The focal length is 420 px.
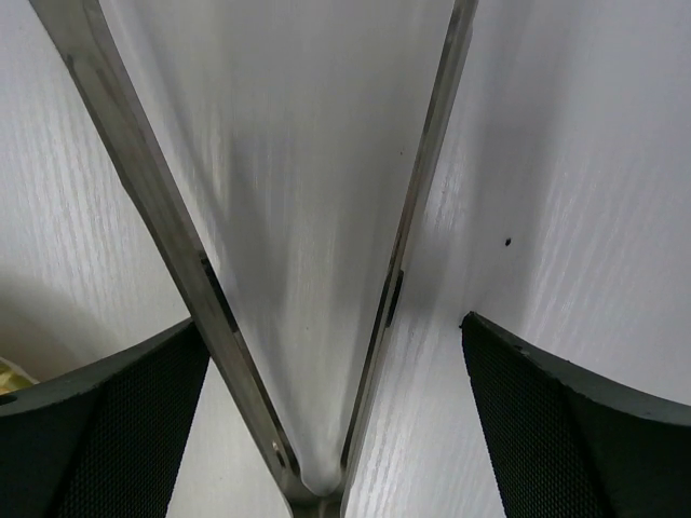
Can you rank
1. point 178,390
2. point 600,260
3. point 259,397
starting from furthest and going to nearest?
point 259,397
point 600,260
point 178,390

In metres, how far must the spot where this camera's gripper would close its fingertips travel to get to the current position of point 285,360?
0.027

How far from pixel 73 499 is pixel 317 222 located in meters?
0.092

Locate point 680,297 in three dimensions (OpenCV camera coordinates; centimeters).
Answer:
(11.3, 1.2, 14.1)

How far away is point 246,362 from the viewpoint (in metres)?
0.158

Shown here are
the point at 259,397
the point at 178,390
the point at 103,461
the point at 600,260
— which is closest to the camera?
the point at 103,461

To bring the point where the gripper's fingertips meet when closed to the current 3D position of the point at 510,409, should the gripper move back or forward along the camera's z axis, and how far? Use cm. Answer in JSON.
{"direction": "back", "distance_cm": 4.1}

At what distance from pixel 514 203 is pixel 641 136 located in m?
0.040

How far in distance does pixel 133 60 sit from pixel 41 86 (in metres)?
0.030

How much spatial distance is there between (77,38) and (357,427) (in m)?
0.162

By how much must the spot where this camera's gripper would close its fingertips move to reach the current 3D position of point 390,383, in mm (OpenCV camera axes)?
(21, 26, 12)

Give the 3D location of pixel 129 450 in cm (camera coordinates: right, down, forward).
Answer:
(-4.7, 4.1, 9.1)

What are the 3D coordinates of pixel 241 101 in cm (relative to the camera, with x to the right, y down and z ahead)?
(-3.1, -4.7, 12.3)

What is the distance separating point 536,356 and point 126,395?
0.309 ft

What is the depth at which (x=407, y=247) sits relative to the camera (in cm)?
13.9

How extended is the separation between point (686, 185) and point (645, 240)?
0.019 meters

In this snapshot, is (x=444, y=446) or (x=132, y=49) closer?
(x=132, y=49)

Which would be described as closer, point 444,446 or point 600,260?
point 600,260

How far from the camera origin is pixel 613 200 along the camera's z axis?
0.130 metres

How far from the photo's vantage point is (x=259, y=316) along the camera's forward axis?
152 mm

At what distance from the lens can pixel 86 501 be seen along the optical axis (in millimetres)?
76

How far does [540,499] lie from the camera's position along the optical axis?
91 mm

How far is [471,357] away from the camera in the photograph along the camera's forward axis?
0.139 meters

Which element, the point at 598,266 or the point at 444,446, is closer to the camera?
the point at 598,266

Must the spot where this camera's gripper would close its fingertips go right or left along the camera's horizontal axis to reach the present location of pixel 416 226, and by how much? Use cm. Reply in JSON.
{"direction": "right", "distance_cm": 2.6}

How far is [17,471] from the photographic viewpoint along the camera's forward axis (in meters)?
0.060

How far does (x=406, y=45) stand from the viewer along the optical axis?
11.6cm
